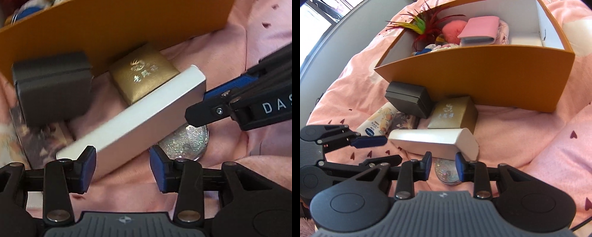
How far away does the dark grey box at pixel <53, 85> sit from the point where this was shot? The dark grey box at pixel <53, 85> appears at a camera distance of 18.4 centimeters.
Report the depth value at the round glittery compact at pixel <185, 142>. Seen from the camera, the round glittery compact at pixel <185, 142> lies at a depth of 24.1 centimeters.
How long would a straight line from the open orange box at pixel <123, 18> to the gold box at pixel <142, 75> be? The open orange box at pixel <123, 18> and the gold box at pixel <142, 75> are 6.0 centimeters apart.
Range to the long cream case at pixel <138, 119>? The image puts the long cream case at pixel <138, 119> at a depth of 19.2 centimeters.
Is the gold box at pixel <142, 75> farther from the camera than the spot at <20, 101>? yes
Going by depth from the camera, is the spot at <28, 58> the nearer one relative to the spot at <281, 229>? no
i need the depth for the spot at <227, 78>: Measured from the camera, the spot at <227, 78> is 26.2 centimeters away.
